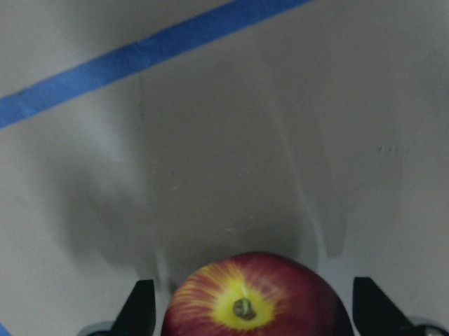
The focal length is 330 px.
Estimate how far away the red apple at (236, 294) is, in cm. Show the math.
Real size: about 5.9 cm
Edge pixels: (174, 294), (335, 294)
Size in pixels = 335 - 174 = 161 px
Distance = focal length * real size / size in pixels = 330 * 5.9 / 161 = 12.1 cm
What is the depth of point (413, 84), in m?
0.132
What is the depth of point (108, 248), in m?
0.143
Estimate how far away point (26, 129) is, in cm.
12.1
